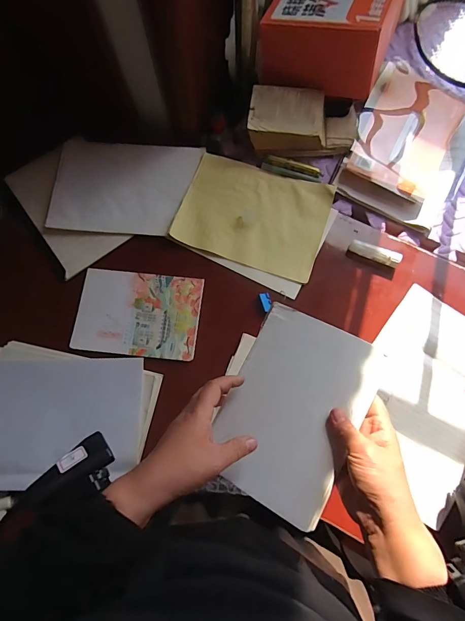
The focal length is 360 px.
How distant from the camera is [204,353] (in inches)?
22.92

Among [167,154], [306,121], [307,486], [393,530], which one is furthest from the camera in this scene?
[167,154]

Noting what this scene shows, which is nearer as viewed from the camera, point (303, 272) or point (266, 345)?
point (266, 345)

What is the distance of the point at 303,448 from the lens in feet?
1.297

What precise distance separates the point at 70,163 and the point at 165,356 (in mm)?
416

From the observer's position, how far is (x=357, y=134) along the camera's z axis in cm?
68.0

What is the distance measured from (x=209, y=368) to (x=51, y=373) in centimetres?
25.2

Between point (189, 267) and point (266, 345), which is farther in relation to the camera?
point (189, 267)

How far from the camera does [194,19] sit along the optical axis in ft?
1.775

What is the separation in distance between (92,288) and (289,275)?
338 millimetres

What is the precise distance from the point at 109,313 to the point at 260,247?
11.08 inches

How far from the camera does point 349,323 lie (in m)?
0.599

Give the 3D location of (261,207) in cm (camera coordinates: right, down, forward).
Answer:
(5.3, -18.7, 65.2)

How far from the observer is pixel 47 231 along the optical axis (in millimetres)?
642

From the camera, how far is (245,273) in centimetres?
61.9

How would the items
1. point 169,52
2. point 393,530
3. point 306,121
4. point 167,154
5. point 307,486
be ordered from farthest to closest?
point 167,154 → point 306,121 → point 169,52 → point 307,486 → point 393,530

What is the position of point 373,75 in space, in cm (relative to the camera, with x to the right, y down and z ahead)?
(24.1, -40.0, 61.7)

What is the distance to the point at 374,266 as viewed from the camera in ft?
2.045

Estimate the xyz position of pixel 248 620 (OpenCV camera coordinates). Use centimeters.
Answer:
(1.1, 21.9, 25.5)

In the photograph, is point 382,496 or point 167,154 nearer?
point 382,496

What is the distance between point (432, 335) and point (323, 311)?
17.5cm

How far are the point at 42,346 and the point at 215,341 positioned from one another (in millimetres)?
282

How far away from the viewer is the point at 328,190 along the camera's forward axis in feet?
2.110
